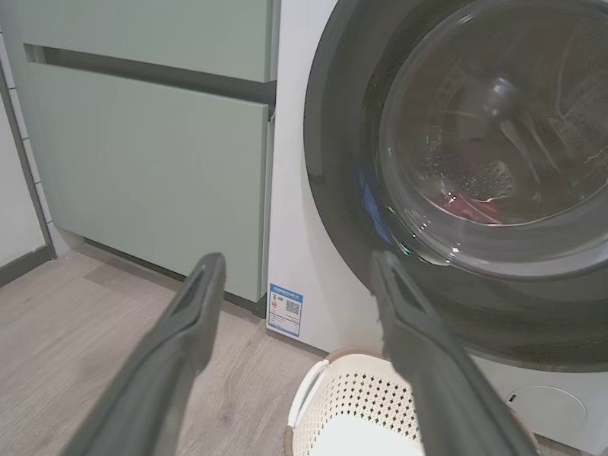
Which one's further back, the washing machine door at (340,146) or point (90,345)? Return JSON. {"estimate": "point (90,345)"}
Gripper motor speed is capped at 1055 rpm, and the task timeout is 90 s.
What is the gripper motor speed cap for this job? The gripper motor speed is capped at 1055 rpm.
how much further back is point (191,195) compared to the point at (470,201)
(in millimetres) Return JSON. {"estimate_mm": 178}
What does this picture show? A gripper's two fingers point toward a front-loading washing machine, with a light-coloured perforated basket on the floor in front of it and a pale green cabinet beside it.
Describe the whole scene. A white front-loading washing machine with a large dark-rimmed round door stands on the right, next to a pale green cabinet. A white basket with a tan rim sits on the grey wood-look floor in front of the machine. Two blurry gripper fingers reach in from the bottom of the view.
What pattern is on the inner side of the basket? Rows of small holes
